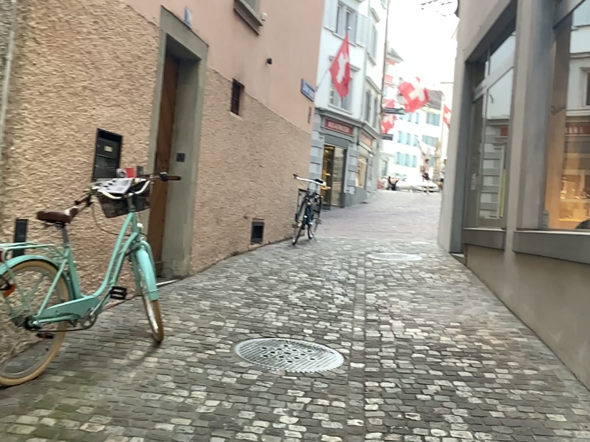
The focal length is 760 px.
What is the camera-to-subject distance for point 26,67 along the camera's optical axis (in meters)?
4.20

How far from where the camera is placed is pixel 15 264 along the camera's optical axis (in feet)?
12.9

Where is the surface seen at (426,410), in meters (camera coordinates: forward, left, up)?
(3.95, -0.67, -0.97)

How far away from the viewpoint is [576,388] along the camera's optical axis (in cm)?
434

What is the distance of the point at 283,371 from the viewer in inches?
177

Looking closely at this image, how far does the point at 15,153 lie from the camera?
4207mm

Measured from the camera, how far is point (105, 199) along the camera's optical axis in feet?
15.5

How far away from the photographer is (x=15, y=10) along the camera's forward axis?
4.03m

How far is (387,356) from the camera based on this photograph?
16.1 ft

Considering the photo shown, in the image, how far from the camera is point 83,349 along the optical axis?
460 centimetres
